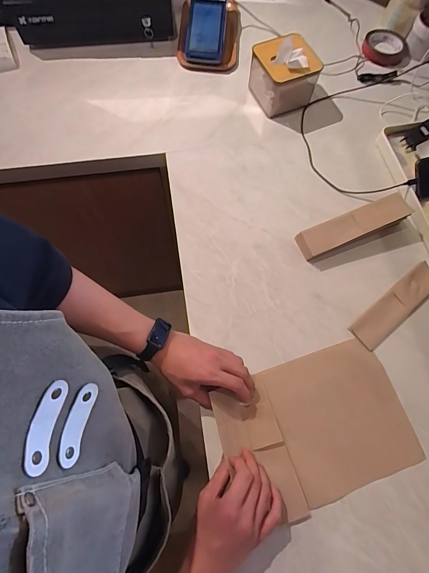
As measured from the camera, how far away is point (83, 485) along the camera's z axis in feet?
0.785

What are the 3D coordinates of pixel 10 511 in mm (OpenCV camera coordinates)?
(-119, 131, 182)

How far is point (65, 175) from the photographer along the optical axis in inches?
25.86

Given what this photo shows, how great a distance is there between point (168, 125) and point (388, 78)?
51.5 centimetres

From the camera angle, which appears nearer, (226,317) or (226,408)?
(226,408)

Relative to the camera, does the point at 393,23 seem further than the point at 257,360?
Yes

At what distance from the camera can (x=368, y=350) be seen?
0.519 m

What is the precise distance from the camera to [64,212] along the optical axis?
720 millimetres

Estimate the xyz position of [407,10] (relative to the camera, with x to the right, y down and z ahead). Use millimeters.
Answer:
(451, -642, 728)

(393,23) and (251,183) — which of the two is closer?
(251,183)

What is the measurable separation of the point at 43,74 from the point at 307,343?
0.800m

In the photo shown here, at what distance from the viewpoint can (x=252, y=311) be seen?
1.765 feet

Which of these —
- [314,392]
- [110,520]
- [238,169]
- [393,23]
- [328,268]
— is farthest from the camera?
[393,23]

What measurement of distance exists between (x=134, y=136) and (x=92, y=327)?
0.442 meters

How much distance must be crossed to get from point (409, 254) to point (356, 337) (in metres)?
0.199

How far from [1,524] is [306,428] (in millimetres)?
407

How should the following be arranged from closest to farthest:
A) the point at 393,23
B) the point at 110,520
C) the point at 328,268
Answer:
the point at 110,520 → the point at 328,268 → the point at 393,23

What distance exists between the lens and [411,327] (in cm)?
54.7

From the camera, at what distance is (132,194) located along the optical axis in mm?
716

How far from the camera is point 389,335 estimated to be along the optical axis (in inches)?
21.17

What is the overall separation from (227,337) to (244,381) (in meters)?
0.093

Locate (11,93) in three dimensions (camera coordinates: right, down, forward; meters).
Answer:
(-0.440, -0.418, 0.678)

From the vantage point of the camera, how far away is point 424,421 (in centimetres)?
49.4
